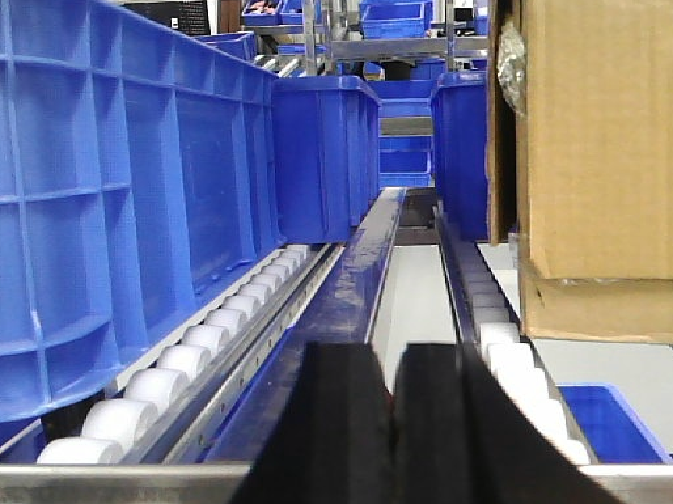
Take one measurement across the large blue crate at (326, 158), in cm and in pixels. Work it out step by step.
Physical size ≈ 17.0 cm
Edge pixels: (326, 76), (326, 241)
Size in pixels = 241 - 76 = 165 px
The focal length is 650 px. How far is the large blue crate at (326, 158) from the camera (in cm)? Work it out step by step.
Depth = focal length · physical size / size in pixels = 650 · 17.0 / 165 = 67.0 cm
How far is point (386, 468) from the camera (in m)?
0.08
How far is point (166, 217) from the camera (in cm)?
35.9
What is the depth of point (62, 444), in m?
0.25
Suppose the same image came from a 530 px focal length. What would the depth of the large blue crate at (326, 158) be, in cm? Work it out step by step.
Depth = focal length · physical size / size in pixels = 530 · 17.0 / 165 = 54.6 cm
